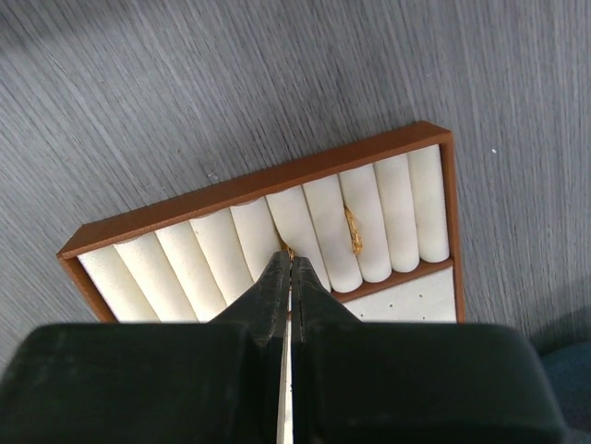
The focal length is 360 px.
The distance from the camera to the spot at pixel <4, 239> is 14.9 centimetres.
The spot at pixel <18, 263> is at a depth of 15.5 centimetres.
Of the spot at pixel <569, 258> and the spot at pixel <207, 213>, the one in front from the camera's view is the spot at pixel <207, 213>.
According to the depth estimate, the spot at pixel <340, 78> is 14.4 centimetres from the camera.
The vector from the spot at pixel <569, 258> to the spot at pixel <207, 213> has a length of 20.0 centimetres.
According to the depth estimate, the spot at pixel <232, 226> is 14.2 centimetres from the camera.
